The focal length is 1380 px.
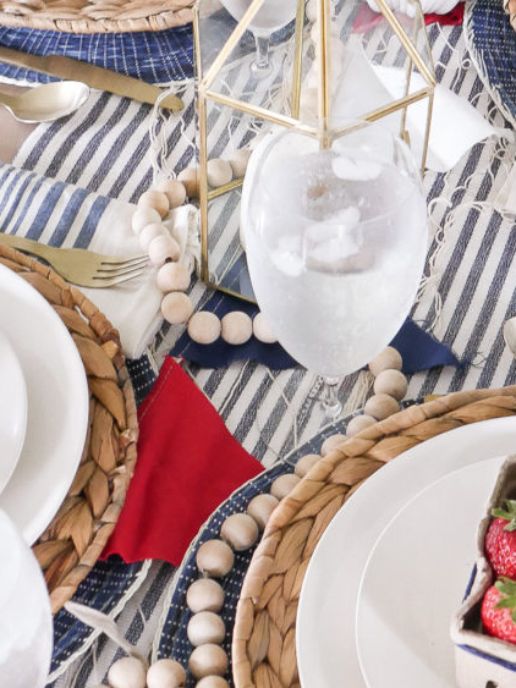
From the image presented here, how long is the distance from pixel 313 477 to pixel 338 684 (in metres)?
0.14

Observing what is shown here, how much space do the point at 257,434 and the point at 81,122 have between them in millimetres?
311

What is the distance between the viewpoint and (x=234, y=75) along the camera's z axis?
914 mm

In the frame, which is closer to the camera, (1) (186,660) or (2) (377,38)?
(1) (186,660)

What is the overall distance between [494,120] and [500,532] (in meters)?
0.50

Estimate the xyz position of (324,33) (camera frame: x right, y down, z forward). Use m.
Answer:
(0.03, -0.16, 0.70)

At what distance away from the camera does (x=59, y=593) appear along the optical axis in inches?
29.5

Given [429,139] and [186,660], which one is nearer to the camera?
[186,660]

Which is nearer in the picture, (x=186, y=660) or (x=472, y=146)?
(x=186, y=660)

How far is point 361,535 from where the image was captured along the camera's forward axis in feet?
2.47

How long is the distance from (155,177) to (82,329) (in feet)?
0.63

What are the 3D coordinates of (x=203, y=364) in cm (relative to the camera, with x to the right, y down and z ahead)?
(-4, 1, 92)

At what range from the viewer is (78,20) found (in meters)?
1.07

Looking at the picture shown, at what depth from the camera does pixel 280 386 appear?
911 mm

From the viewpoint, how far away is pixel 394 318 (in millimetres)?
779

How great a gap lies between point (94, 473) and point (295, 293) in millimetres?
161

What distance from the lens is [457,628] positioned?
634 mm

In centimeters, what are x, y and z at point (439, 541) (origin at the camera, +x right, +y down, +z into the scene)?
(10, 11, 74)

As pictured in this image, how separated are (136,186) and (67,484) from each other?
12.6 inches

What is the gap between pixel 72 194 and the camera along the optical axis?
986mm

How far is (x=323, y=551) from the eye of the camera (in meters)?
0.74
